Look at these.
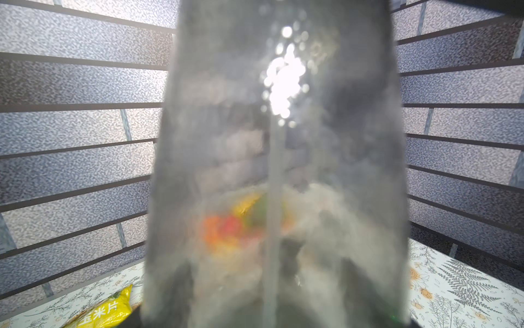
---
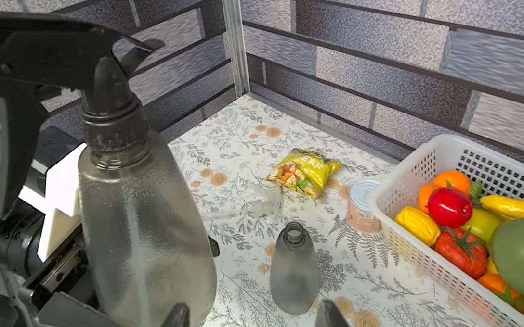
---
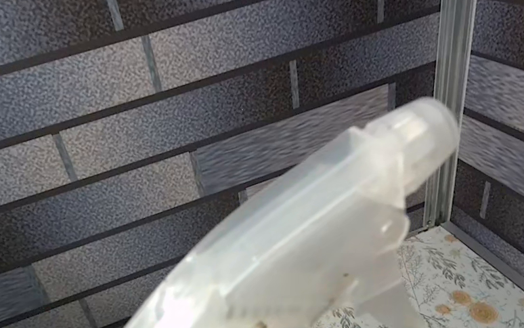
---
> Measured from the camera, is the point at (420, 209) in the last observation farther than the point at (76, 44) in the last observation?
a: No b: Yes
b
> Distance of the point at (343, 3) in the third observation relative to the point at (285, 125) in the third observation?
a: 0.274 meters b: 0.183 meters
b
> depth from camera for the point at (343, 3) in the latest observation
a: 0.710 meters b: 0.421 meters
a
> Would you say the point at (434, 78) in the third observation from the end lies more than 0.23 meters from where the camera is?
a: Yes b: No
a
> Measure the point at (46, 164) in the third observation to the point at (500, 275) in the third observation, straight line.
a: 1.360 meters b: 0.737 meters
b
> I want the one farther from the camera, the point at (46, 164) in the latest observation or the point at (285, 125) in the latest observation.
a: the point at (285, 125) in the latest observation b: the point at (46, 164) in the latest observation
a
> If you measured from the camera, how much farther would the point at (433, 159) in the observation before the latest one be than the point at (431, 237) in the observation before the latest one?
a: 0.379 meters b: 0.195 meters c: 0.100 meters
c
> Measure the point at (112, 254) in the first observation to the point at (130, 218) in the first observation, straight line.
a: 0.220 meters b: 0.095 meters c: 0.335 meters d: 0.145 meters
b
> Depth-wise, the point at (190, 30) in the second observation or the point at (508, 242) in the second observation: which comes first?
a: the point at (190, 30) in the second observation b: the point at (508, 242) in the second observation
b
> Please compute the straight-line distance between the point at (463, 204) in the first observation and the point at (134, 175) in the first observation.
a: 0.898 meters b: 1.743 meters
a
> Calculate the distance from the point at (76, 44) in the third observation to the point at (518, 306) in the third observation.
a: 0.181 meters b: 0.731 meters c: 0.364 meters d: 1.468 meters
b
